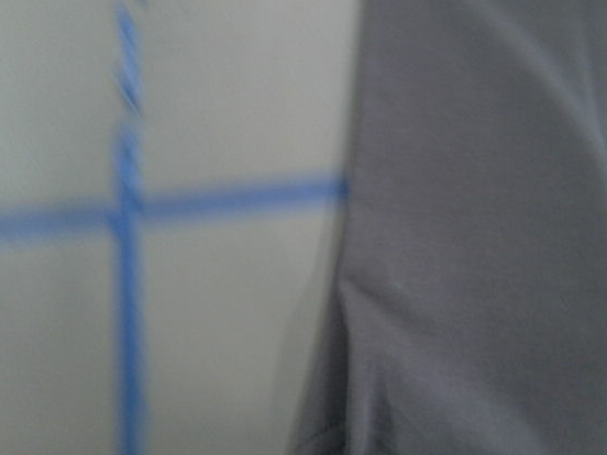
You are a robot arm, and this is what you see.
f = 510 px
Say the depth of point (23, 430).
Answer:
191 mm
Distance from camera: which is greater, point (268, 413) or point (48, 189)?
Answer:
point (48, 189)
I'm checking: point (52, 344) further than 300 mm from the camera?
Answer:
no
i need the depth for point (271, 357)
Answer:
196 mm
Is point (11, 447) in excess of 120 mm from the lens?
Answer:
yes
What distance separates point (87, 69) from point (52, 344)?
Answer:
126 mm
